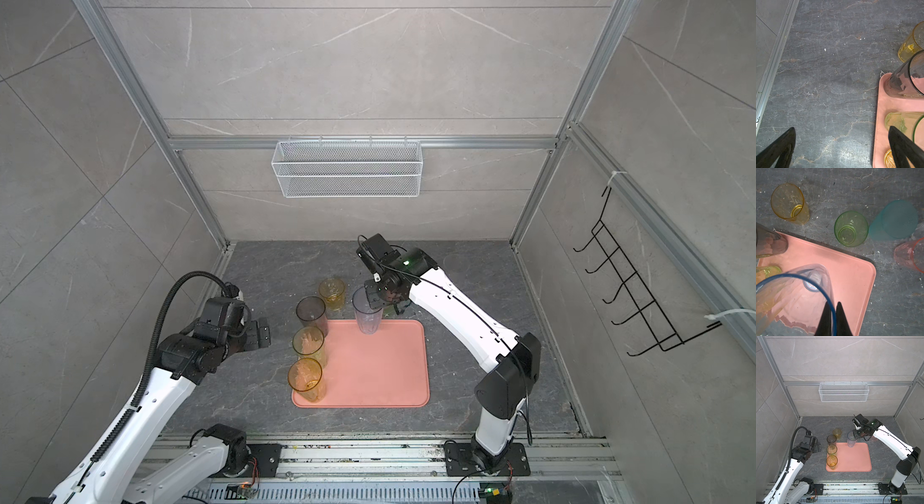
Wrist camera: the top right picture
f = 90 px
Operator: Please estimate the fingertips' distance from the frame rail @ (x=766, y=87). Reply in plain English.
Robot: I'd put it at 367mm.
